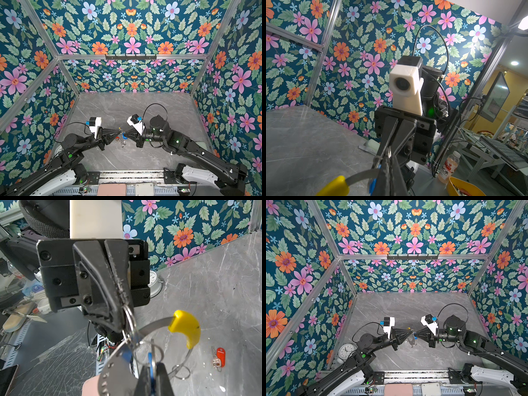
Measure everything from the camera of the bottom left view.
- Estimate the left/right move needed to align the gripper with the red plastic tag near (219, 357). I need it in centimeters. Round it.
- Right 18 cm.
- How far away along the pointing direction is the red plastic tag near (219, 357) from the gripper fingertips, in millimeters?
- 206 mm.
